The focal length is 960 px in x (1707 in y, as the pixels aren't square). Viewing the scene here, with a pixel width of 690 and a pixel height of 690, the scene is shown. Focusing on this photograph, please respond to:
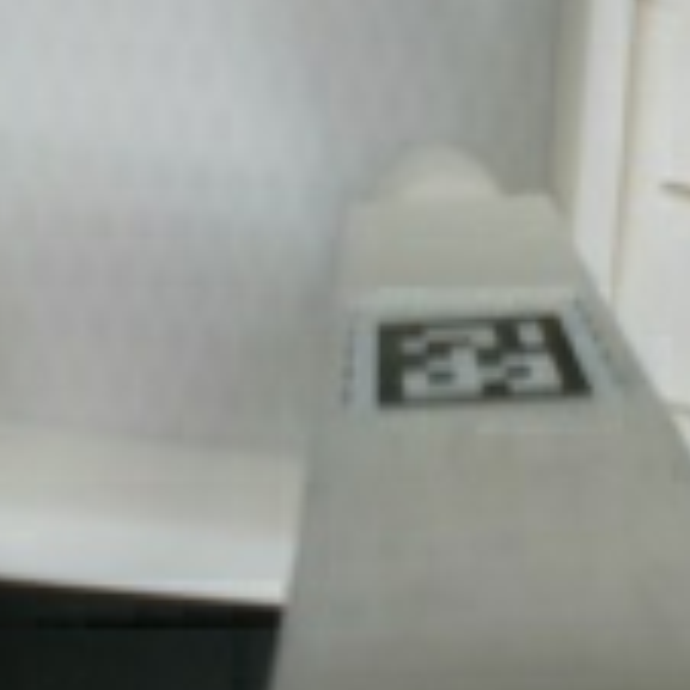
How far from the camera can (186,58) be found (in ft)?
0.576

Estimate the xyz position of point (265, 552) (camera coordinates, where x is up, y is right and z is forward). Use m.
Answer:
(-0.019, -0.013, 0.161)

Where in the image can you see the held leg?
(509, 570)

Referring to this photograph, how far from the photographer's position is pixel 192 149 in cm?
17.8

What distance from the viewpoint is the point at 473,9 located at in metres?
0.173

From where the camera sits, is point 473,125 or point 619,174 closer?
point 619,174

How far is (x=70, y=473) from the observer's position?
6.84 inches

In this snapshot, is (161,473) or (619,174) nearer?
(619,174)

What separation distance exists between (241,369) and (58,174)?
0.038 m

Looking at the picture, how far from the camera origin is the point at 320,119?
0.176m

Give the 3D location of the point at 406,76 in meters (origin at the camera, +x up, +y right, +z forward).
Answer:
(0.028, 0.011, 0.175)

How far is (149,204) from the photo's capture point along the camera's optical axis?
17.9cm

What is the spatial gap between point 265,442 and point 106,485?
2.9cm

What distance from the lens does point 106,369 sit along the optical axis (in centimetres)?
18.4

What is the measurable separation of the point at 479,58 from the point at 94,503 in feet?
0.262

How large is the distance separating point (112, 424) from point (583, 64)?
0.308 ft

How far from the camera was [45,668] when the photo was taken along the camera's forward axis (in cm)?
19.4
